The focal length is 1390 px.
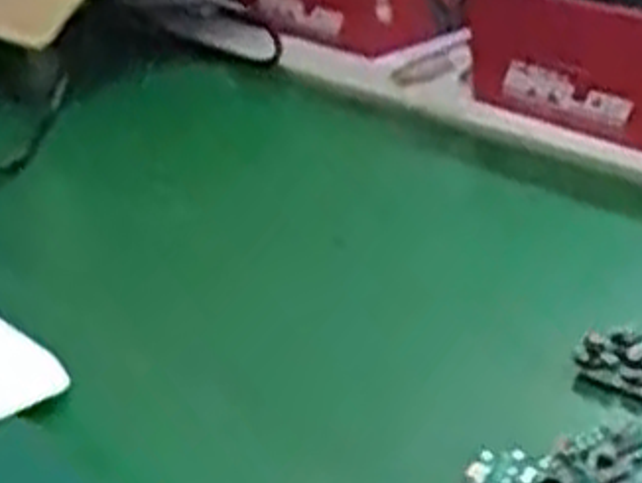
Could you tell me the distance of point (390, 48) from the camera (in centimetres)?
112.7

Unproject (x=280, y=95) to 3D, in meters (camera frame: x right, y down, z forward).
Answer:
(-0.031, -0.114, 1.094)

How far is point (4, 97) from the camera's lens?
955 mm

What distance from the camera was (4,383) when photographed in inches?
26.95

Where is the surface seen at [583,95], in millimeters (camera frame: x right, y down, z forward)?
(172, -96, 909)

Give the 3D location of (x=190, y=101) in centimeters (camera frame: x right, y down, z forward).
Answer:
(-10.2, -10.9, 109.7)

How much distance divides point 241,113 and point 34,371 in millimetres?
439

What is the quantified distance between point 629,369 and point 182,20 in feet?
1.95

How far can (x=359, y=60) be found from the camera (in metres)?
1.08

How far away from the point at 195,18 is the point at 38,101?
187 mm

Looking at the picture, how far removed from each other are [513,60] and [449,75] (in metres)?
0.09

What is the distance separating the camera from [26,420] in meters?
0.66

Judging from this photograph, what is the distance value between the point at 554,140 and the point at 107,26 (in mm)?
354

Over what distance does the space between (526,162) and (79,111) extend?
1.103 feet

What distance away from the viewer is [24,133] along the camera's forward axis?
0.99 m

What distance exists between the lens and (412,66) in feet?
3.44

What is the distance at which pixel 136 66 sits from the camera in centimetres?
107.9

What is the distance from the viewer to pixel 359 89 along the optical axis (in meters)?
1.06
